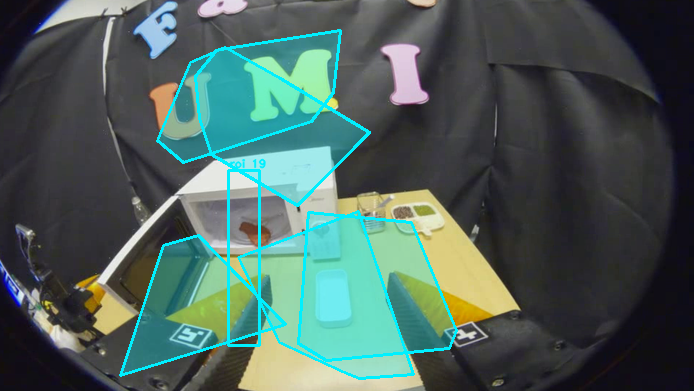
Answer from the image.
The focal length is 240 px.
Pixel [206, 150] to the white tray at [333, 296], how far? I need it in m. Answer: 0.844 metres.
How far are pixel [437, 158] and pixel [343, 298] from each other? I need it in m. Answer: 0.796 metres.
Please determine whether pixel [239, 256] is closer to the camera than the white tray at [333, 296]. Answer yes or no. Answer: No.
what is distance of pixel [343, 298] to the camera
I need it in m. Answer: 0.474 metres.
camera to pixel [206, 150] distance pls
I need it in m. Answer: 0.856 metres.
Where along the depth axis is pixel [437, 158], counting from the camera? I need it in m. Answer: 0.983 metres.
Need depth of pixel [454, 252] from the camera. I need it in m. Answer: 0.586 metres.
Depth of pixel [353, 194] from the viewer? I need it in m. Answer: 1.032 metres.
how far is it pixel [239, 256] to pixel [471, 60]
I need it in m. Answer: 1.278 metres.
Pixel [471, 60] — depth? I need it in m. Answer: 0.765 metres.
